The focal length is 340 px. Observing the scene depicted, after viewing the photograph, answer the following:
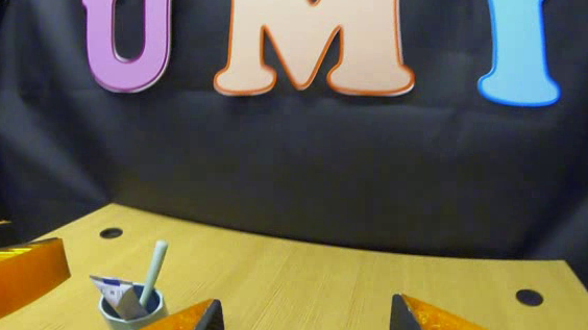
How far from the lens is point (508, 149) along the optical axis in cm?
56.3

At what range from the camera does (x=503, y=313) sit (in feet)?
1.424

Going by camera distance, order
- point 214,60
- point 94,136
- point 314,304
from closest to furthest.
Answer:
point 314,304
point 214,60
point 94,136

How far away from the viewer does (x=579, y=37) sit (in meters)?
0.441

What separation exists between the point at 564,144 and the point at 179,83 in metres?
0.835

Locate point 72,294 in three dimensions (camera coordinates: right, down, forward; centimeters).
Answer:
(-41.4, 27.0, 47.8)

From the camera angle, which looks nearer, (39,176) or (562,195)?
(562,195)

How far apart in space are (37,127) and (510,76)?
118.6cm

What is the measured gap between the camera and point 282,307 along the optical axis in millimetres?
504

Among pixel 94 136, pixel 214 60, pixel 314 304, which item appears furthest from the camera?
pixel 94 136

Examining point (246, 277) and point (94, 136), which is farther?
point (94, 136)

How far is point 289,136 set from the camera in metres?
0.669

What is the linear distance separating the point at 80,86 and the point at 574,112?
1.159 meters

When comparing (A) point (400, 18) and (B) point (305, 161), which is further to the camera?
(B) point (305, 161)

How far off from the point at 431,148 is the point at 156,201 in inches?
26.45

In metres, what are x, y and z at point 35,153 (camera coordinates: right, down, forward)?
(-0.777, -0.038, 0.787)

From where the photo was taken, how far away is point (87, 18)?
0.664 meters

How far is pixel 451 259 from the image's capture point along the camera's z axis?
2.084 ft

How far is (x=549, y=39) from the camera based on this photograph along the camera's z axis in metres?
0.465

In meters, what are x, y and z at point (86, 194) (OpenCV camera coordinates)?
(-0.618, 0.098, 0.854)

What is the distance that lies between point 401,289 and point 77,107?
912mm

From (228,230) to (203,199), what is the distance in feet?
0.352

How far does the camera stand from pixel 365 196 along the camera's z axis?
2.209ft
